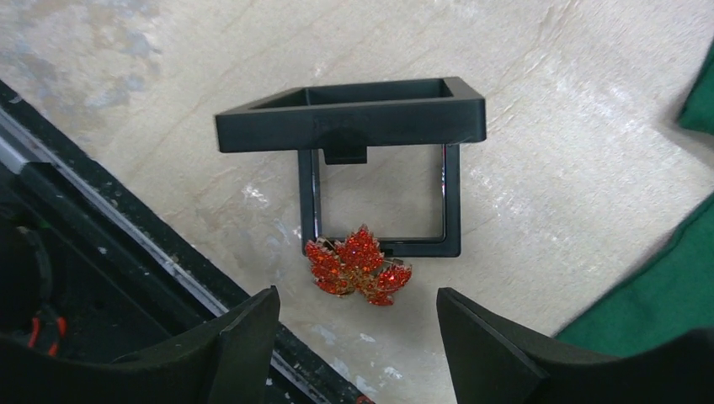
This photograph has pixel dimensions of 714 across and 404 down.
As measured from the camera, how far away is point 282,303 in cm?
18.0

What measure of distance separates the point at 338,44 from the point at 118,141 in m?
0.124

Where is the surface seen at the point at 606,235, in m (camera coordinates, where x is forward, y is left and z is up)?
(0.154, -0.103, -0.012)

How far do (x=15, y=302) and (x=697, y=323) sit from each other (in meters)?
0.298

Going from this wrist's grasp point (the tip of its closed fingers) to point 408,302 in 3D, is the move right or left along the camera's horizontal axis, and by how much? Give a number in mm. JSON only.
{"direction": "right", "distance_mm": 23}

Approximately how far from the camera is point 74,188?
20.0 centimetres

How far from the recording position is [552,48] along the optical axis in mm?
151

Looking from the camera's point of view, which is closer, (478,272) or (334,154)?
(334,154)

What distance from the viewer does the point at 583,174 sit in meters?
0.153

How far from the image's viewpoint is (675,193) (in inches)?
5.84

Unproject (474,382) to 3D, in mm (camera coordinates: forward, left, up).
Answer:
(100, -30, -48)

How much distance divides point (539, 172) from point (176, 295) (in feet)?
0.610

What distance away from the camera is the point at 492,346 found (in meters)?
0.086

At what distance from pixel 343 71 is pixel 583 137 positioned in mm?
108

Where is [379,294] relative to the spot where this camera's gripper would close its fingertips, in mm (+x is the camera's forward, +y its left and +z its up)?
(18, -9, -3)

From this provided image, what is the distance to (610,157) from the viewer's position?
0.496ft

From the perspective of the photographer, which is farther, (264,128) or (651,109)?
(651,109)

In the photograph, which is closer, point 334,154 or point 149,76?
point 334,154

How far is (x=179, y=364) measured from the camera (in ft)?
0.219

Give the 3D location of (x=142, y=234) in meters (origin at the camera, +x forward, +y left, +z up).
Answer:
(0.198, 0.120, -0.015)

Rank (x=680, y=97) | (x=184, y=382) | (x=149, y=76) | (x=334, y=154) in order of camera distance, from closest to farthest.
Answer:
(x=184, y=382)
(x=334, y=154)
(x=680, y=97)
(x=149, y=76)

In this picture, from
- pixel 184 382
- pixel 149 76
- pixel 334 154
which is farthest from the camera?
pixel 149 76

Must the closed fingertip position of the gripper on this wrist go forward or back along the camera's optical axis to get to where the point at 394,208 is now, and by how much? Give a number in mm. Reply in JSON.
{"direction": "forward", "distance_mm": 21}

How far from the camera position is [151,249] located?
0.196m

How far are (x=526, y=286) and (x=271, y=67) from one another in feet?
0.503

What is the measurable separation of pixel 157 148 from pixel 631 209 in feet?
0.724

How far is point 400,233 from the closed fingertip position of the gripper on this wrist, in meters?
0.037
